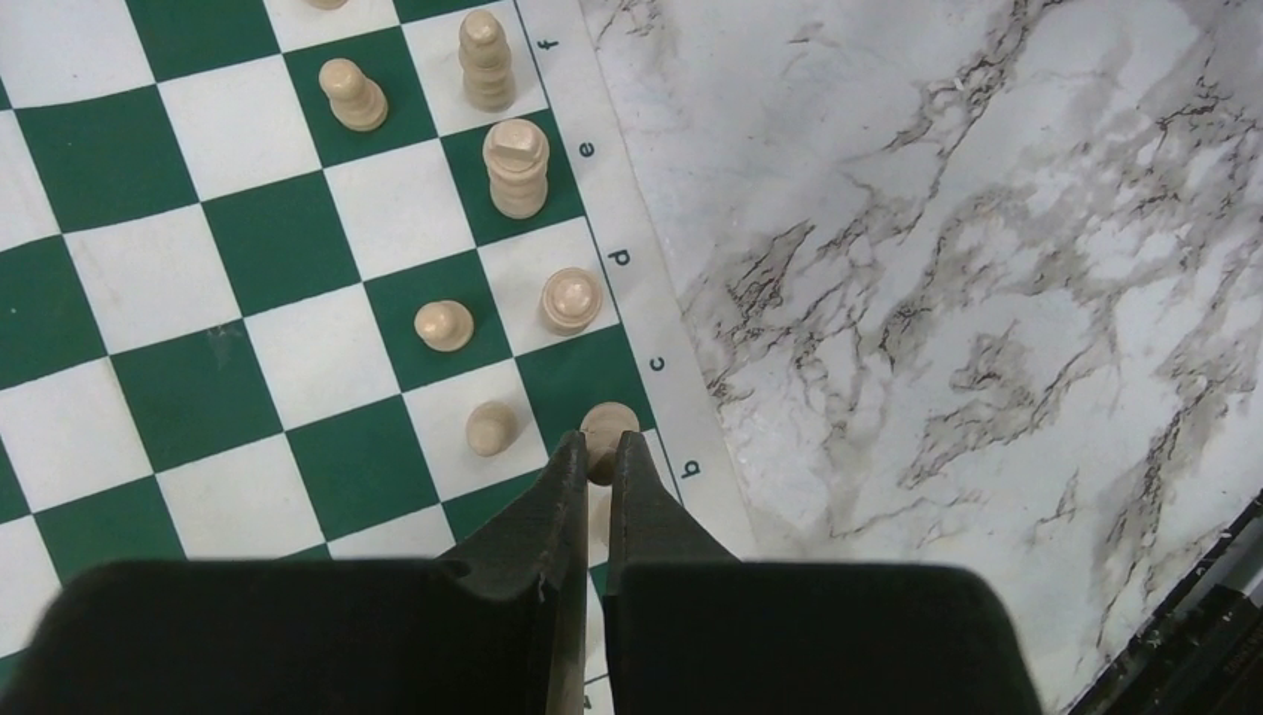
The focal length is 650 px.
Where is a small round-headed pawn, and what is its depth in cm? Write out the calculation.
Location: (356, 100)
Edges: (322, 66), (380, 124)
Apparent size = sqrt((380 - 322)**2 + (124 - 66)**2) = 82 px
True size ~ 2.4 cm
Depth = focal length * true size / apparent size = 650 * 2.4 / 82 = 19.0 cm
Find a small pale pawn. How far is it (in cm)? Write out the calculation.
Location: (493, 420)
Edges: (492, 401), (492, 455)
Apparent size = 455 - 401 = 54 px
True size ~ 1.7 cm
Depth = focal length * true size / apparent size = 650 * 1.7 / 54 = 20.5 cm
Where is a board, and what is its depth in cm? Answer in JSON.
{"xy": [234, 237], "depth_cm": 19.5}
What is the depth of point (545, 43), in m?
0.210
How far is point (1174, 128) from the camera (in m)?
0.251
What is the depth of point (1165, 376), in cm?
25.2
